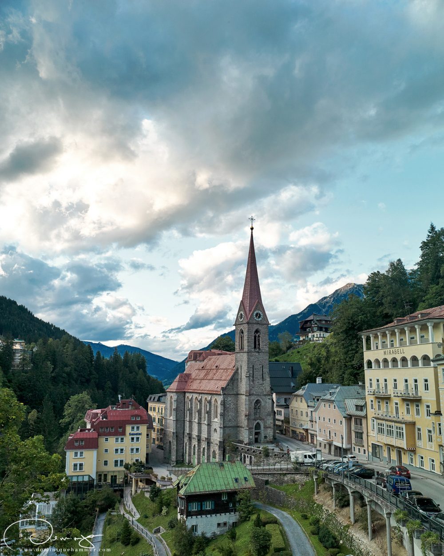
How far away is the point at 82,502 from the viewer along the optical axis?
54938 mm

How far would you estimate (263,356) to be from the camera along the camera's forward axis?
2591 inches

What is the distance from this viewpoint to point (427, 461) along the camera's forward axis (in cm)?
3812

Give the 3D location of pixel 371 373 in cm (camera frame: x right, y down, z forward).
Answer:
(1581, 1009, 4878)

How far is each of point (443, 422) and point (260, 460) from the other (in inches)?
835

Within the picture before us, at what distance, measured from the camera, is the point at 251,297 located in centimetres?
6800

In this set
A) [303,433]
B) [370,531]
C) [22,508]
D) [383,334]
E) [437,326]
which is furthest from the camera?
[303,433]

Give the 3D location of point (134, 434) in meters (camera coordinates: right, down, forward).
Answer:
(-12.73, 22.78, 67.50)

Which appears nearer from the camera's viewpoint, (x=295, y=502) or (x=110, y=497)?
(x=295, y=502)

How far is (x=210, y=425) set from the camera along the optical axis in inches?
2618

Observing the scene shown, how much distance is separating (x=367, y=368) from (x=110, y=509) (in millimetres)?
34750

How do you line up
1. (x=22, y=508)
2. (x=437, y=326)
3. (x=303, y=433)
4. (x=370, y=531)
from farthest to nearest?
(x=303, y=433), (x=437, y=326), (x=370, y=531), (x=22, y=508)

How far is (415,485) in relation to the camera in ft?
109

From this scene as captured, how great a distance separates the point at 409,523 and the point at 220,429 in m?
42.0

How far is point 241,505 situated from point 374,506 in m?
15.4

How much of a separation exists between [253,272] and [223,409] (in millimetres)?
20256

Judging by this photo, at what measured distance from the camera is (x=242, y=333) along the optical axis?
221ft

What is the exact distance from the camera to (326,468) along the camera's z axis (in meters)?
39.3

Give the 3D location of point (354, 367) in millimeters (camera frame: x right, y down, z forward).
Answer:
(19870, 13458, 69562)

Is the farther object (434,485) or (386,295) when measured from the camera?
(386,295)

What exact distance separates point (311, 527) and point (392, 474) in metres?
7.36

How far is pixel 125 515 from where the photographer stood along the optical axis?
52.6m
